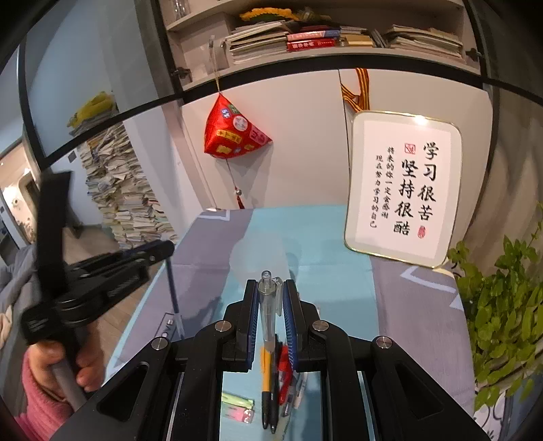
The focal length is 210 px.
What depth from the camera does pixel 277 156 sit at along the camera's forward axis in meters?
0.64

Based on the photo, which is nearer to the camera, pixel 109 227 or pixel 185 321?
pixel 185 321

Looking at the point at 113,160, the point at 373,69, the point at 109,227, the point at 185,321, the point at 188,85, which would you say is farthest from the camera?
the point at 109,227

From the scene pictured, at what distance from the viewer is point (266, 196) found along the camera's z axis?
2.464ft

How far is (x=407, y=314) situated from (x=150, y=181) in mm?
926

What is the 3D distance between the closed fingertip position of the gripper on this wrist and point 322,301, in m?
0.19

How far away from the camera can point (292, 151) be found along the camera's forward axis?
61.0 cm

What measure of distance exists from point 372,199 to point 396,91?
38.4 centimetres

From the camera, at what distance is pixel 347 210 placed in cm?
34.0

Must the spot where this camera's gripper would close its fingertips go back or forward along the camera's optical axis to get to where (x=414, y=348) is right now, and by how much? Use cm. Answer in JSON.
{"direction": "forward", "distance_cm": 6.6}

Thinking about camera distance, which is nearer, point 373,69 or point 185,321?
point 185,321

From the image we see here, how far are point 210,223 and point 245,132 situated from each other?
26.4 centimetres

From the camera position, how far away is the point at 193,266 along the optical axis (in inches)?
16.15

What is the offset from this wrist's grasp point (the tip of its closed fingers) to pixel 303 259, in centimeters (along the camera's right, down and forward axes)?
(5.8, 1.3, 23.6)

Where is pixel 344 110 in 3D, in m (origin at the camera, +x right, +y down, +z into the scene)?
(0.206, -0.338, 0.483)

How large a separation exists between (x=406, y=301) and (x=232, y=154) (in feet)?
1.78

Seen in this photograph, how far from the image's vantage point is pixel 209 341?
6.8 centimetres

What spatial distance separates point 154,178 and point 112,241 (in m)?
1.47

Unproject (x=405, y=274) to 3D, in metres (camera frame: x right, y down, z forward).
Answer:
(0.219, 0.069, 0.283)

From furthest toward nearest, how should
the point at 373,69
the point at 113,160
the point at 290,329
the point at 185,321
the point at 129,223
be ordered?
the point at 129,223
the point at 113,160
the point at 373,69
the point at 185,321
the point at 290,329

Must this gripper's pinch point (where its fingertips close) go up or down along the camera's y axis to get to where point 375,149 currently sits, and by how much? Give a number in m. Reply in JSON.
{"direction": "up", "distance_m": 0.168}

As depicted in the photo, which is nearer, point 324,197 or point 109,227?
point 324,197

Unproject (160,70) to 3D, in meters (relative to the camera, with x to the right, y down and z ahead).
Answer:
(-0.358, -0.530, 0.461)

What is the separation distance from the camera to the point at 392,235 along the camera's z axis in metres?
0.30

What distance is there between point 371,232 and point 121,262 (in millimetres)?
346

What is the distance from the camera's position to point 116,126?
70.4 cm

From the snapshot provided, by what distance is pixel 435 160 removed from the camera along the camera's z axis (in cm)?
23.2
